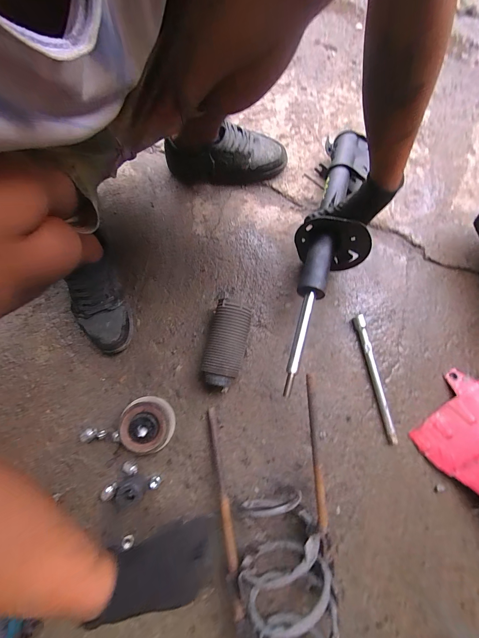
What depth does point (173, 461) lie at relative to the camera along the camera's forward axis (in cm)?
49.4

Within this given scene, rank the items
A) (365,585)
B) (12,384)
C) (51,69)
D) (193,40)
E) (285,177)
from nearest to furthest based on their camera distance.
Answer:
(51,69), (193,40), (365,585), (12,384), (285,177)

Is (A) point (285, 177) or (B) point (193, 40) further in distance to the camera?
(A) point (285, 177)

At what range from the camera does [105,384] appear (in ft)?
1.708

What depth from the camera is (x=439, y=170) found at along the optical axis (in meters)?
0.617

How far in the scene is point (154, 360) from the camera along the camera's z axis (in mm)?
535

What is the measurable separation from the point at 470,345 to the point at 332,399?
0.313 m

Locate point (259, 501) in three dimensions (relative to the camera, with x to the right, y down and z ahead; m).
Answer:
(0.036, 0.333, 0.471)

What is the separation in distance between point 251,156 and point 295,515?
72.2 cm

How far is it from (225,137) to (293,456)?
64.9cm

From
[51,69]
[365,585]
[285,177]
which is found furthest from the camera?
[285,177]

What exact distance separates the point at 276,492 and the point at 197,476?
0.151 m

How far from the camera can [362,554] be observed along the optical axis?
1.526ft

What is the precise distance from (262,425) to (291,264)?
34.4cm

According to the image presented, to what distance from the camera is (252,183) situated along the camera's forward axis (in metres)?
0.608

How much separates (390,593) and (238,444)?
14.22 inches

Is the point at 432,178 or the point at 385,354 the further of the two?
the point at 432,178

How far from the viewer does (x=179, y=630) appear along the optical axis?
448 mm

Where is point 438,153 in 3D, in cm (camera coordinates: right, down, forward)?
(49.5, -41.1, 64.0)

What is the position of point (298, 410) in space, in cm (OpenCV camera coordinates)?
(11.7, 18.0, 50.8)

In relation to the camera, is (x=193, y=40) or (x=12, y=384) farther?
(x=12, y=384)

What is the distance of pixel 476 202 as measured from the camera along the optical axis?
59.0 cm

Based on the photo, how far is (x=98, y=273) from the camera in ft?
1.578
